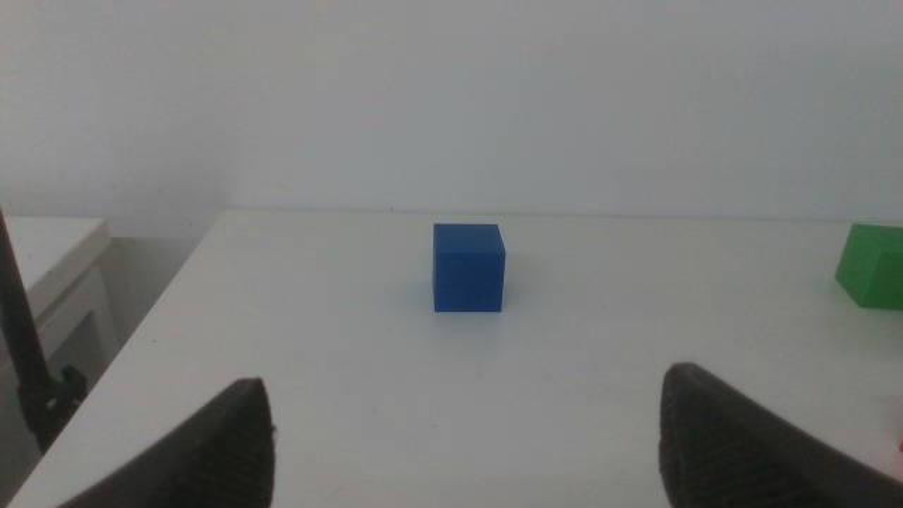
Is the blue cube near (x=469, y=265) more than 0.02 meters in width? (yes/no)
Yes.

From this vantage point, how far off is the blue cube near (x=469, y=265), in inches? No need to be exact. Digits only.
18

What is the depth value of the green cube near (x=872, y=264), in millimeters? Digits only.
494

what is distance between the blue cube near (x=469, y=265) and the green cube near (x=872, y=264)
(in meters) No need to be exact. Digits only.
0.31

